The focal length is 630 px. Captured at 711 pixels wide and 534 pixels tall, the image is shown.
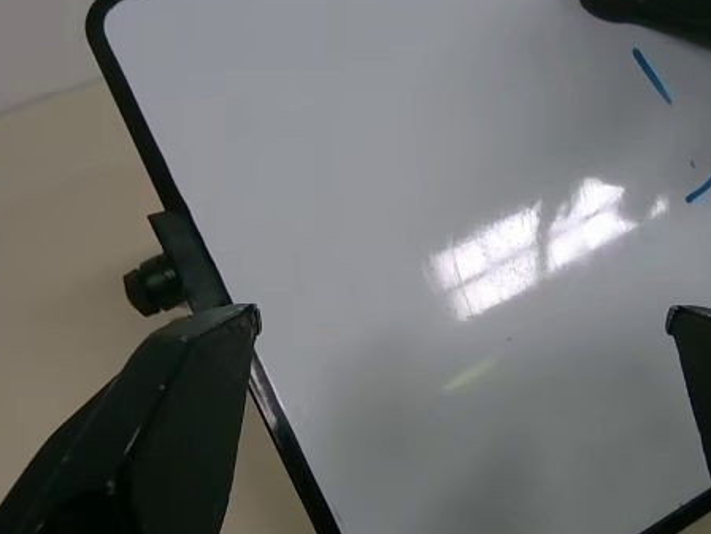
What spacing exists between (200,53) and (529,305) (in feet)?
0.362

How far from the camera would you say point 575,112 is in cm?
17.1

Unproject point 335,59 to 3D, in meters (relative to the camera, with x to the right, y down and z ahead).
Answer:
(-0.005, -0.058, 0.176)

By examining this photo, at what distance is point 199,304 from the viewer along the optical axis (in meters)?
0.138

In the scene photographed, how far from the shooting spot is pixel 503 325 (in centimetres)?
15.1

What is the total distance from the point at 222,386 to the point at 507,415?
78 mm

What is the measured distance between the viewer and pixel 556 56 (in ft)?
0.581

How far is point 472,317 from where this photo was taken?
0.499 ft

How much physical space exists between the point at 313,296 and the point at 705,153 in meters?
0.115

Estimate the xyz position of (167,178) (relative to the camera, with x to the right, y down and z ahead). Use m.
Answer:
(-0.047, -0.022, 0.163)

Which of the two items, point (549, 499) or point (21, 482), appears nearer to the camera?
point (21, 482)

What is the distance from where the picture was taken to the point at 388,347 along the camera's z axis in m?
0.150

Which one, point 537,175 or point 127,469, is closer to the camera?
point 127,469

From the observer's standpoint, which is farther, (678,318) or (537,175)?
(537,175)

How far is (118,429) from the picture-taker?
66mm

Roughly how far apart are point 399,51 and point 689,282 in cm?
10.1

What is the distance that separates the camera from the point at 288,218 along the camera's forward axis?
0.529 feet

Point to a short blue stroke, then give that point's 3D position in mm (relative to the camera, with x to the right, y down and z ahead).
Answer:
[653,75], at (86, -56, 174)
